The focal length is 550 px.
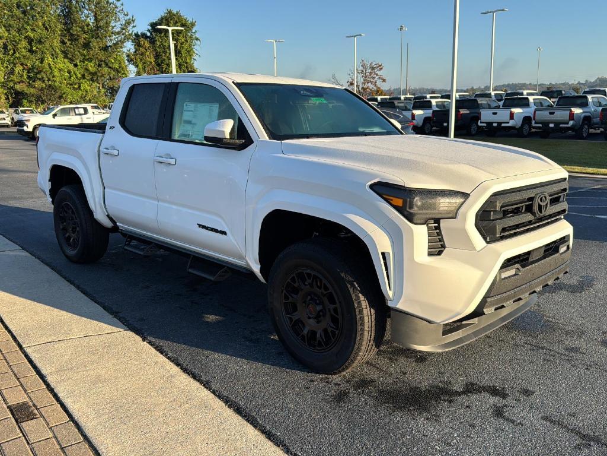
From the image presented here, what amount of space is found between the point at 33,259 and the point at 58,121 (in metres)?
24.4

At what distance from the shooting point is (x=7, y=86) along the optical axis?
47.3 meters

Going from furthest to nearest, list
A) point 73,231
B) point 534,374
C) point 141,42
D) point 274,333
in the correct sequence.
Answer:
point 141,42, point 73,231, point 274,333, point 534,374

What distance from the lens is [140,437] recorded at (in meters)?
2.90

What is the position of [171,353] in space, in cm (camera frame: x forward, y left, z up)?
(392, 94, -89)

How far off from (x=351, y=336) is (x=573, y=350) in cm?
176

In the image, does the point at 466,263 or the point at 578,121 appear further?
the point at 578,121

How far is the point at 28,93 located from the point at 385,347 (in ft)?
165

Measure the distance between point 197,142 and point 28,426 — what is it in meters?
2.31

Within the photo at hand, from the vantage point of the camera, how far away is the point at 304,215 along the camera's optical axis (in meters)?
3.65

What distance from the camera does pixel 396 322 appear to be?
324 cm

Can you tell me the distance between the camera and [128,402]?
324 centimetres

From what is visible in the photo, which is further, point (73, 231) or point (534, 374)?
point (73, 231)

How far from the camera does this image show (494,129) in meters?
26.4

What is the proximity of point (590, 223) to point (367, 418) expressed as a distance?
6392 mm

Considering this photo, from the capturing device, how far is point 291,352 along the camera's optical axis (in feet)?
12.2

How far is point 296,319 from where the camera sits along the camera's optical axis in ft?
12.1

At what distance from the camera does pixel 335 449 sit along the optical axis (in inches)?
110

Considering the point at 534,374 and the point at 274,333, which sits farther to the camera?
the point at 274,333

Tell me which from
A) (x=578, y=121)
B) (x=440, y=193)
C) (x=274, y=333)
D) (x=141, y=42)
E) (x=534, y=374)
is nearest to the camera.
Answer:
(x=440, y=193)

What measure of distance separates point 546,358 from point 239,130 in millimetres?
2684

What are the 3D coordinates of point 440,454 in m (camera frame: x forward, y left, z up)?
(2.76, -0.68, -1.13)

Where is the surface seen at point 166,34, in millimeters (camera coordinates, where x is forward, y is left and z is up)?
(60281, 14984, 21134)
